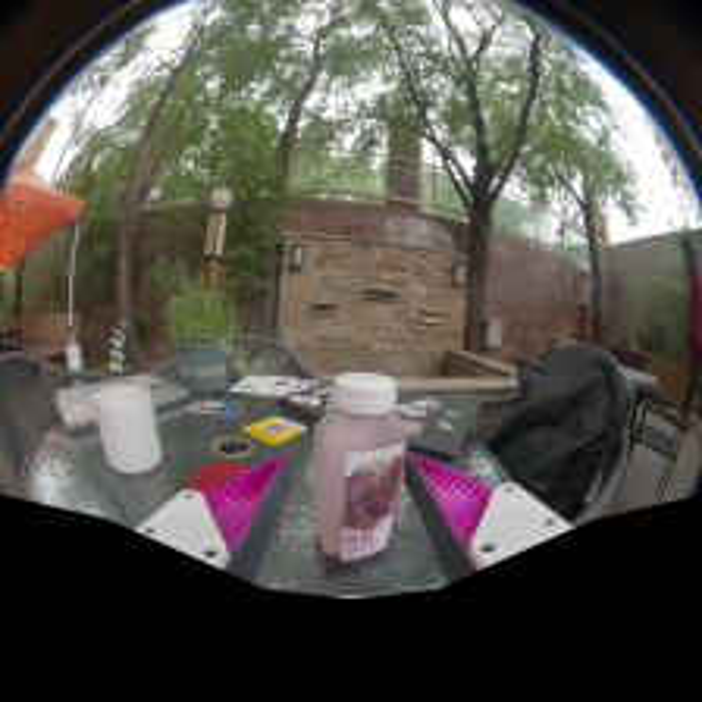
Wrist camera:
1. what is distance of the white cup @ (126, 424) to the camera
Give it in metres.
0.222 m
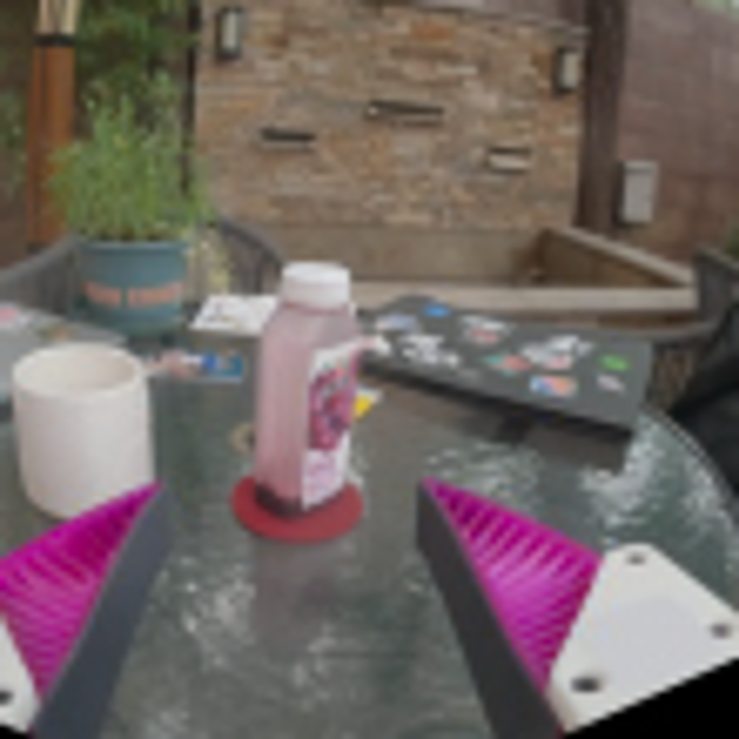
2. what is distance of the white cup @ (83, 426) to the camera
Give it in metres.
0.315 m
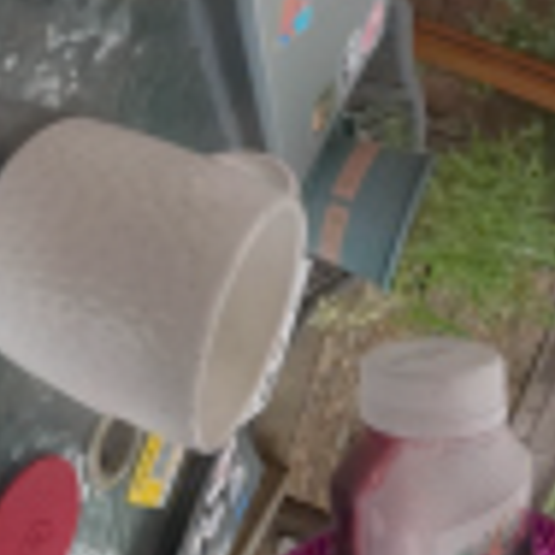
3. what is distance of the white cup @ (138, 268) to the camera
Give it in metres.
0.131 m
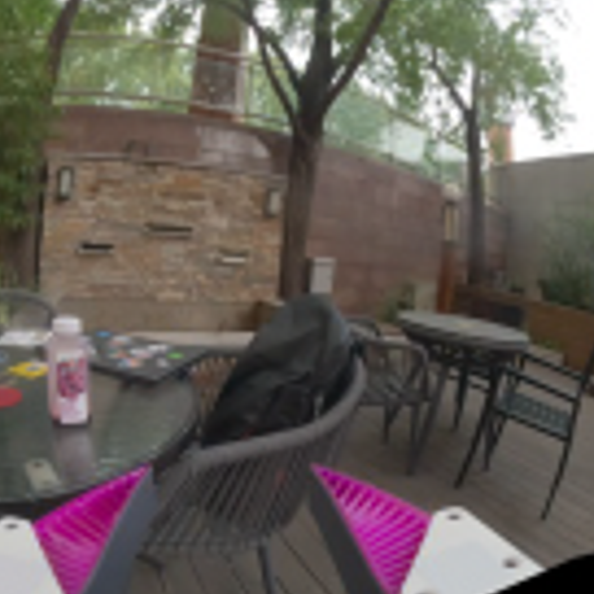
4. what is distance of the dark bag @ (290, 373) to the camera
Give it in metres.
0.728 m
